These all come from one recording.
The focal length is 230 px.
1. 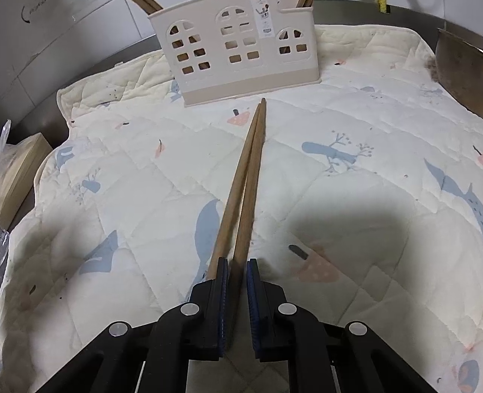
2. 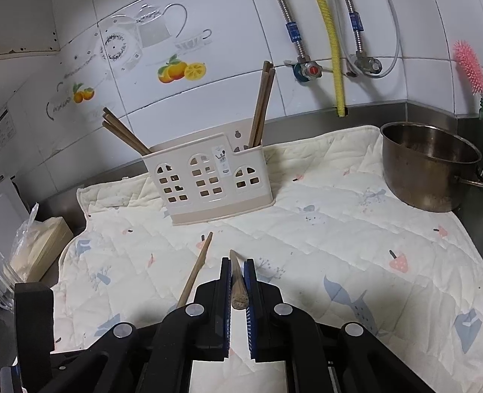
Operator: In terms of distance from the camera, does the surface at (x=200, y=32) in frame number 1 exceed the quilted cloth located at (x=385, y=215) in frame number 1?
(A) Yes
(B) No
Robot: A
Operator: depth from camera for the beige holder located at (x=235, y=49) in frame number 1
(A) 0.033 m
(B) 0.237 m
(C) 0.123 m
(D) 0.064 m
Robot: B
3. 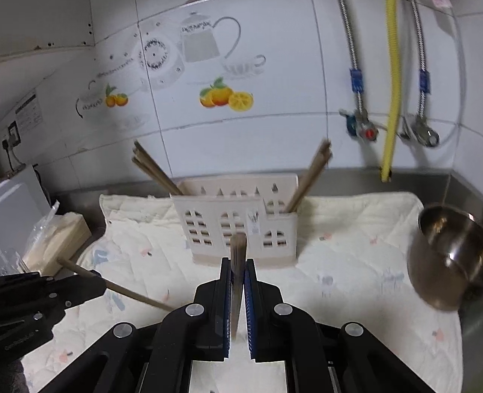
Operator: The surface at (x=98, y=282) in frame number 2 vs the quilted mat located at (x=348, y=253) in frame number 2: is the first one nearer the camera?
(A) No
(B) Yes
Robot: A
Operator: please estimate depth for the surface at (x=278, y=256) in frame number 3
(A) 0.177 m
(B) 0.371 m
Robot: B
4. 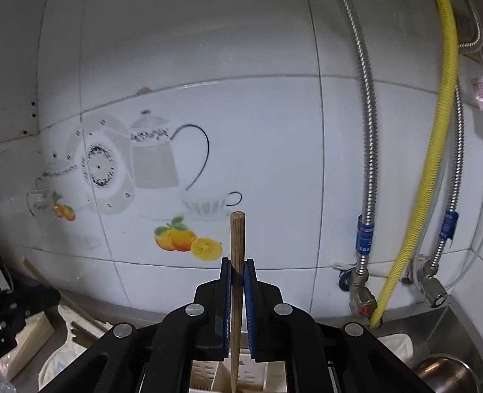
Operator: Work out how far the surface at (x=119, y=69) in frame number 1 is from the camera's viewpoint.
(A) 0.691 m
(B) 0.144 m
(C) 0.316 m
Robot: C
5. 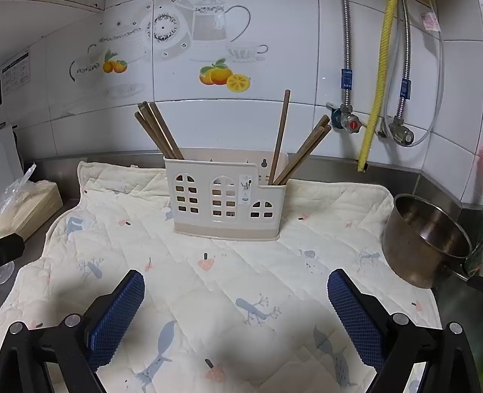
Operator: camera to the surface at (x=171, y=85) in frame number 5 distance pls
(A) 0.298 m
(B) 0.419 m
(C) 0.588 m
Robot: B
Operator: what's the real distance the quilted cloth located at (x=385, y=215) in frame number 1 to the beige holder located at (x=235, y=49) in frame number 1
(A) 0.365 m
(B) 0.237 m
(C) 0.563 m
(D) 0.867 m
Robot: B
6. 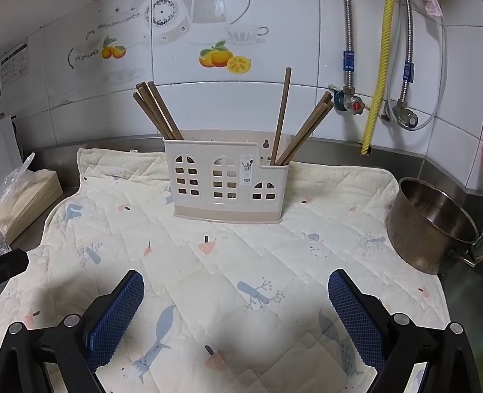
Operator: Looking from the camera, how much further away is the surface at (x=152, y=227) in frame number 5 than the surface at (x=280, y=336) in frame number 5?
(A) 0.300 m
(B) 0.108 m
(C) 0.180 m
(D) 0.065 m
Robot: C
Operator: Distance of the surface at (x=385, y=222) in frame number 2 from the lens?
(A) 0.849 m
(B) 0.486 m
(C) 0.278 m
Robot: C
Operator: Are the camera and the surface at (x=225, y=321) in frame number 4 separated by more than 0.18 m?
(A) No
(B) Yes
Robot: A
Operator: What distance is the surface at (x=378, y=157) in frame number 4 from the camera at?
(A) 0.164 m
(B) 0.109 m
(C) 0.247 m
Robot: C
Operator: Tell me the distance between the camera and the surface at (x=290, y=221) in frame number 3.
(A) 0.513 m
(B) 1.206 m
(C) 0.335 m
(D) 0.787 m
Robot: C
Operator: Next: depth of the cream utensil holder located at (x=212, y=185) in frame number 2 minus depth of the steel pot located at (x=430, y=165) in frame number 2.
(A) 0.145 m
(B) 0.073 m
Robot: A
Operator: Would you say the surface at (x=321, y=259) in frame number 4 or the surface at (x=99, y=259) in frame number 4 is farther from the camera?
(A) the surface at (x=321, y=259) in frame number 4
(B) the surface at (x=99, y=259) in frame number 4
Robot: B
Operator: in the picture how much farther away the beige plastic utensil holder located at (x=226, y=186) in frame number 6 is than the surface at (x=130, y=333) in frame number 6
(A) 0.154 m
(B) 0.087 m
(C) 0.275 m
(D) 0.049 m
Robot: A
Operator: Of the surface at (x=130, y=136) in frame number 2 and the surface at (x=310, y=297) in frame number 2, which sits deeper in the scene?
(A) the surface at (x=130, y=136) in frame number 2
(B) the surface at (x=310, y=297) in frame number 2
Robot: A
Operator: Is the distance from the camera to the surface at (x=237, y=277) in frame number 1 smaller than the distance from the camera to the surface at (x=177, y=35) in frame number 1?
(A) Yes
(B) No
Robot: A
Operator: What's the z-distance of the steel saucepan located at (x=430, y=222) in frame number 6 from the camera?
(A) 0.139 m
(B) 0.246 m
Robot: B
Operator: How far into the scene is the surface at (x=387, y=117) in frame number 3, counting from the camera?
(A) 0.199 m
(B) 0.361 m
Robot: B
